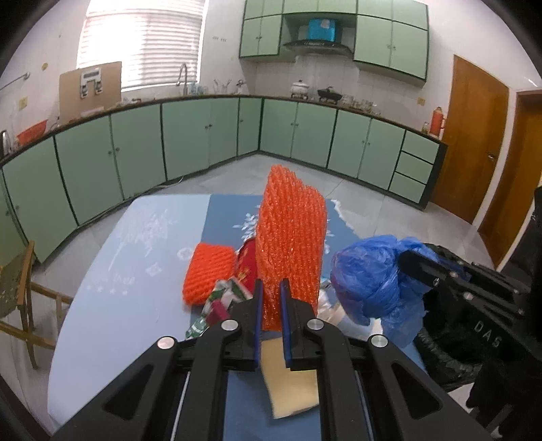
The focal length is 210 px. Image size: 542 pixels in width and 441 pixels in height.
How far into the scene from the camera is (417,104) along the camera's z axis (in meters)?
1.606

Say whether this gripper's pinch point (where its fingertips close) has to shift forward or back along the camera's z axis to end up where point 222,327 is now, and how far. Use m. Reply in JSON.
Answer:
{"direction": "back", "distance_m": 0.056}

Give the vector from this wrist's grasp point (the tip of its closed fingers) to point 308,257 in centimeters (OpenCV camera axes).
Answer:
(2.7, -1.6, 1.4)

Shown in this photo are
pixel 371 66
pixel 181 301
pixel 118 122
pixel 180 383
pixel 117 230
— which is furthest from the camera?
pixel 371 66

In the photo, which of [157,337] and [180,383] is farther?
[157,337]

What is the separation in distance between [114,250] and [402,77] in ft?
8.592

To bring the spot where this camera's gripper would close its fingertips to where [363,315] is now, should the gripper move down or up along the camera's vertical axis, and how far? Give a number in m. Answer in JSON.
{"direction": "down", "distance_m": 0.029}

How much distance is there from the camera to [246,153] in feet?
7.741

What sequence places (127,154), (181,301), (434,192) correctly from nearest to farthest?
(181,301)
(127,154)
(434,192)

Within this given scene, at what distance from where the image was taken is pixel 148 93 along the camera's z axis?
139.2cm

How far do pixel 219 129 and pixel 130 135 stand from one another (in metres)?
0.918

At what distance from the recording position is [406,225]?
149.0cm

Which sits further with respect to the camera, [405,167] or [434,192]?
[434,192]

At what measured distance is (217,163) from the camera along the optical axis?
2.152 meters

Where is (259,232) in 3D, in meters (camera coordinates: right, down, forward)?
(-0.007, 0.001, 0.136)

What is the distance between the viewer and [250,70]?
7.647ft

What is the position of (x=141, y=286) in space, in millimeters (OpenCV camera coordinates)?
(-209, 89, 279)

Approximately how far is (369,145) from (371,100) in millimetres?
746

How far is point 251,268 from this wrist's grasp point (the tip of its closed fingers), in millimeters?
121

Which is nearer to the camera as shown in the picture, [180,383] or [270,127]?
[180,383]

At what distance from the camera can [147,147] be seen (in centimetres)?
129.9

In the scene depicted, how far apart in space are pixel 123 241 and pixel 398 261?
18.13 inches

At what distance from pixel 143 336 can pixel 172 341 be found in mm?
224

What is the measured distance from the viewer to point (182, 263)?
0.331m

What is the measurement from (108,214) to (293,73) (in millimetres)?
2711

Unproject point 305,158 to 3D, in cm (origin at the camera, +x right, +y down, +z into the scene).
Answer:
(39.4, -82.7, 225.2)

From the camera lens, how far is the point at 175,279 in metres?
0.301
